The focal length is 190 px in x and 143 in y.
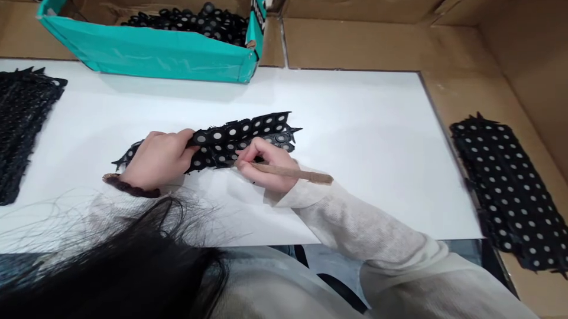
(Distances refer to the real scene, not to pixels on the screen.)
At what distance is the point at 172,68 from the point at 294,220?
1.226ft

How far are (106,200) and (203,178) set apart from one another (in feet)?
0.414

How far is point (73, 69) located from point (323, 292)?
630 mm

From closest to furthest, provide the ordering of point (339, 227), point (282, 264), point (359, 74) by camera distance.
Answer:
point (339, 227), point (282, 264), point (359, 74)

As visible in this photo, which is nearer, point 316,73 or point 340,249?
point 340,249

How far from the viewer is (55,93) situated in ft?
0.770

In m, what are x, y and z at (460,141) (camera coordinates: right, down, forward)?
(0.294, -0.039, 0.410)

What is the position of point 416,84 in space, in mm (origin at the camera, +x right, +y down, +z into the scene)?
(254, -200, 459)

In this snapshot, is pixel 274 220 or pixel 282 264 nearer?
pixel 274 220

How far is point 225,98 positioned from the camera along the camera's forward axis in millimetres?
322

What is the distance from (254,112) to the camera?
13.02 inches

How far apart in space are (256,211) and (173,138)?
0.177 metres

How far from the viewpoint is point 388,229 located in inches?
10.22

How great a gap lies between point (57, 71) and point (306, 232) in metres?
0.559

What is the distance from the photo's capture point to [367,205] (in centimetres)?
28.1

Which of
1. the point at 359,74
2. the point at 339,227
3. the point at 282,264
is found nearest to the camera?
the point at 339,227

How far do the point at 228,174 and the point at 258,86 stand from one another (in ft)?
0.747

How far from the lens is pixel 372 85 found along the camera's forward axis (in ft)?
1.405

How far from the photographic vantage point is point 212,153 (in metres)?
0.259

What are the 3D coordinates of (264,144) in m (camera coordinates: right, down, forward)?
(-0.025, -0.024, 0.229)

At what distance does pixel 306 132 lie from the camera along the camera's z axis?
0.345 meters

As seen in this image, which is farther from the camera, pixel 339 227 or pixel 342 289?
pixel 342 289

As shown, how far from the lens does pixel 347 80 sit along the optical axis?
417 mm
